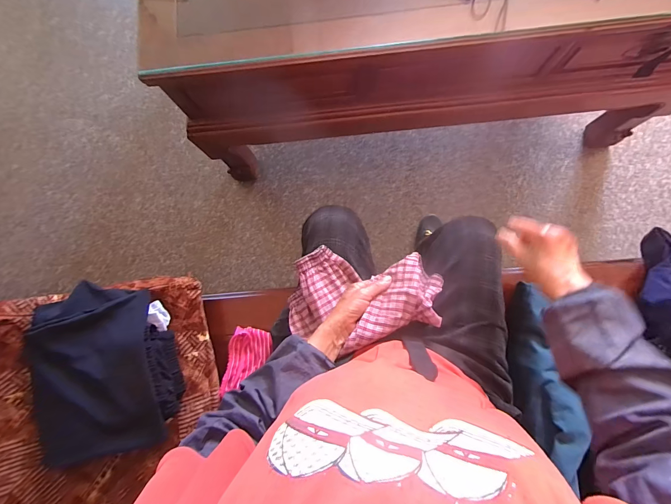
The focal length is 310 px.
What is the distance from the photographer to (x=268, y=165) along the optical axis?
3.654 ft

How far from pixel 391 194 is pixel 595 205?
664 millimetres

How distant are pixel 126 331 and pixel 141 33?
560mm

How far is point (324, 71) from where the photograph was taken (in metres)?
0.668

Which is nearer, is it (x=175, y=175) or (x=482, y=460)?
(x=482, y=460)

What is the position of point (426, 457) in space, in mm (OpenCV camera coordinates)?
(67, 152, 231)

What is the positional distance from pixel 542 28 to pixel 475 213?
0.560 meters

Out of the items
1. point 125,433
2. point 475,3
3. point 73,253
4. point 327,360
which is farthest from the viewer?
point 73,253

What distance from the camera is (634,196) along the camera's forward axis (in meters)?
1.021

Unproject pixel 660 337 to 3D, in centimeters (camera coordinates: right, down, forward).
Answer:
(59.6, 15.6, 57.3)

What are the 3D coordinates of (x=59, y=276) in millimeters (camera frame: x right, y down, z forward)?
(-1101, 97, 1246)

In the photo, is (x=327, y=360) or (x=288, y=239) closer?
(x=327, y=360)

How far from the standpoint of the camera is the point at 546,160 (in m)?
1.059

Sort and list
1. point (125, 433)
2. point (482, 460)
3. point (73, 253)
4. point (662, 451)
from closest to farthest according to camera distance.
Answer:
point (482, 460) → point (662, 451) → point (125, 433) → point (73, 253)

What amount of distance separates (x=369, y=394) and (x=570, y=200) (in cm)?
108.9

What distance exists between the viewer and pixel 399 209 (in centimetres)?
107.2

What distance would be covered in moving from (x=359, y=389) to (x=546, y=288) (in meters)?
0.284

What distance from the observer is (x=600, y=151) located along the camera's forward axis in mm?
1034

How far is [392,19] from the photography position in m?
0.636

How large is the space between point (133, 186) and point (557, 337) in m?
1.290

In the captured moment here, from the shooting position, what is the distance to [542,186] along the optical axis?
1045 mm

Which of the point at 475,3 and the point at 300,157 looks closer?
the point at 475,3

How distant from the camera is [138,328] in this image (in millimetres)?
536
